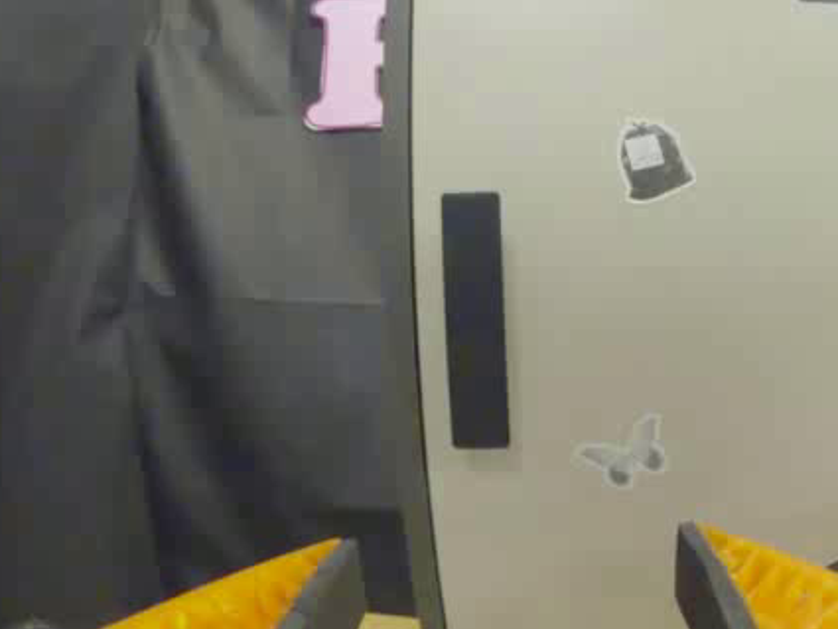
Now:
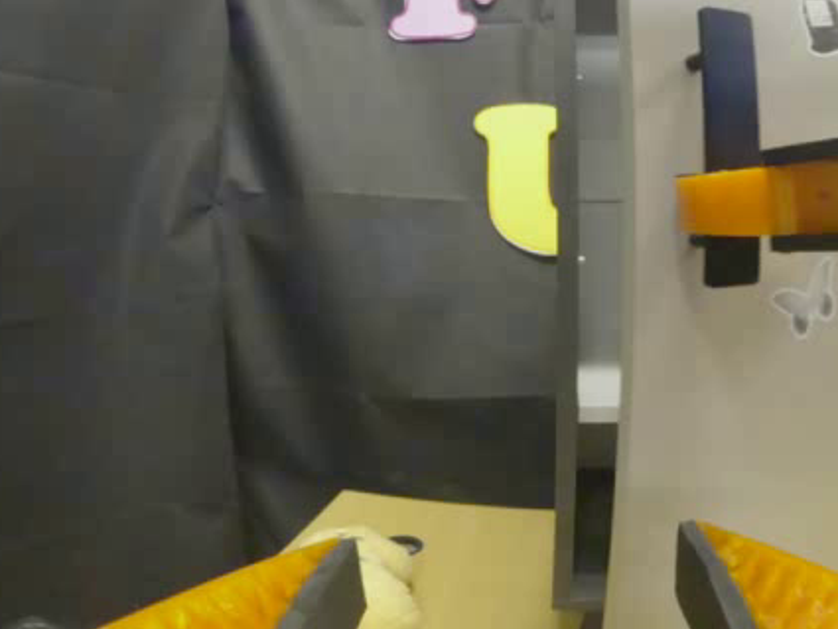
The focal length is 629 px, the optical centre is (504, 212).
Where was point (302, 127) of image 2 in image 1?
[210, 225]
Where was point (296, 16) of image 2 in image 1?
[209, 105]
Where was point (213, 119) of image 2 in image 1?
[123, 216]
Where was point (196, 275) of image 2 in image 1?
[110, 373]
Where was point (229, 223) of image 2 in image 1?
[141, 327]
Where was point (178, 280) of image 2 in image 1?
[92, 379]
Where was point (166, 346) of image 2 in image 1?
[83, 443]
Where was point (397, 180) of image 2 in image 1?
[312, 283]
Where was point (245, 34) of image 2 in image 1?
[156, 125]
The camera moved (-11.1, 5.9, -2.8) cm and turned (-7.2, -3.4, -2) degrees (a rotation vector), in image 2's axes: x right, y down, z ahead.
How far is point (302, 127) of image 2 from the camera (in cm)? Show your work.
In image 1: (210, 225)
Lens distortion: too large to triangulate
Estimated depth ≈ 124.0 cm
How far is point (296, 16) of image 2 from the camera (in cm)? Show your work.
In image 1: (209, 105)
Lens distortion: too large to triangulate
Estimated depth ≈ 128.5 cm
